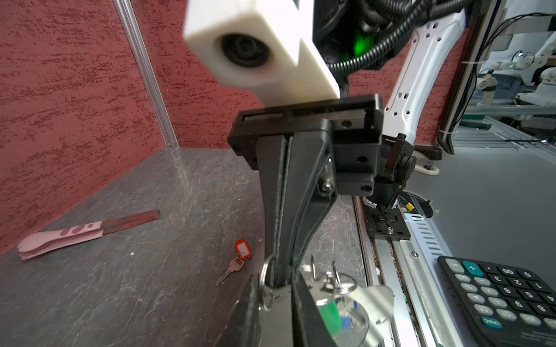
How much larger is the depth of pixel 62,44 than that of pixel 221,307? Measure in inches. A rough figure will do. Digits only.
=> 8
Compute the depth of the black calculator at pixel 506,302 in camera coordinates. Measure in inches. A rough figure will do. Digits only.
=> 10
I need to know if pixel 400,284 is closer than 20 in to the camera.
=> Yep
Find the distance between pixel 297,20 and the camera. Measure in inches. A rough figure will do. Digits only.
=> 3
